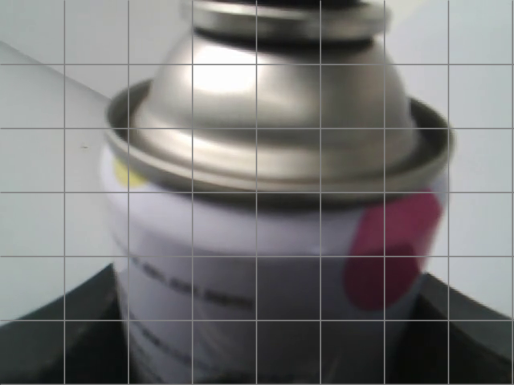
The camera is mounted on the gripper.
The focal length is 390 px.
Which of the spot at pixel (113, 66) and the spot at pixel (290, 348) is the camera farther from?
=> The spot at pixel (113, 66).
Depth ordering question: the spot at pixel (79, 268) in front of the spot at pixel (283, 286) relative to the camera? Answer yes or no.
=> No.
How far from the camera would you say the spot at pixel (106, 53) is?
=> Approximately 0.412 meters.
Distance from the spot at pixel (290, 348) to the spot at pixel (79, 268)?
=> Approximately 0.441 meters.
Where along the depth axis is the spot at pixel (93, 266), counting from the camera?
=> Approximately 0.457 meters.
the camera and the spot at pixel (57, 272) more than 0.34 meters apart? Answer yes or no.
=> Yes.
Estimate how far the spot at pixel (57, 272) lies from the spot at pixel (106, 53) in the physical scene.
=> Approximately 0.242 meters.
